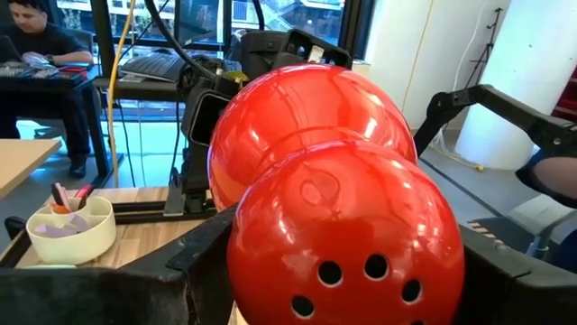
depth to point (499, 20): 10.6 ft
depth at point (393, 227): 0.2 ft
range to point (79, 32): 7.2 ft
